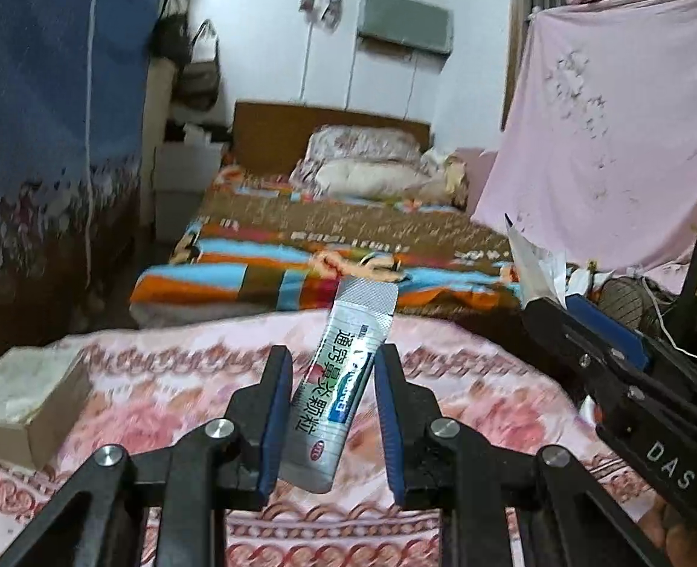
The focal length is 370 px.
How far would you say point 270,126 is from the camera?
2.310 metres

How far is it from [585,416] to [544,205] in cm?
141.5

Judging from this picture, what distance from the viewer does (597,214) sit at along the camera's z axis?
121.8 cm

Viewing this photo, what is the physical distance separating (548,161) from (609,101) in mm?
434

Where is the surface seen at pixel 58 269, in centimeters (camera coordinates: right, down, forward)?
(-84.1, -2.9, 84.0)

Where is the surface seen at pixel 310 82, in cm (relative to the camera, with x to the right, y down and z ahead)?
(-25.8, -140.8, 233.2)

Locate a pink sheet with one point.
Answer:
(639, 123)

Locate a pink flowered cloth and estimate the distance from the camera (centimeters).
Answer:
[479,400], 29.6 centimeters

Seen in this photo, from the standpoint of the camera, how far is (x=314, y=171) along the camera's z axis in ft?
6.848

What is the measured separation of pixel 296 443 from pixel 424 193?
2.174 meters

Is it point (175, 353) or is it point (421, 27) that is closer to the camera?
point (175, 353)

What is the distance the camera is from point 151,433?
0.222m

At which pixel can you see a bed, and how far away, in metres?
(337,238), 1.207 metres

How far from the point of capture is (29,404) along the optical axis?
174 mm

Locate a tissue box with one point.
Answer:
(17, 407)

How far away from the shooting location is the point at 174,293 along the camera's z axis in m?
0.583

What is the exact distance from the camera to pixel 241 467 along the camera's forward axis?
0.226 feet

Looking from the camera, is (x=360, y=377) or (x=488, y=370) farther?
(x=488, y=370)

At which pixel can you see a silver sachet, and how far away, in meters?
(343, 383), 0.117 meters

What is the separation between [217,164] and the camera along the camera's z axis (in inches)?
78.58

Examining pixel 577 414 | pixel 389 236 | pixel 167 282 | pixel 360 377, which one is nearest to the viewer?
pixel 360 377

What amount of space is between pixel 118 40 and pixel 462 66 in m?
2.156
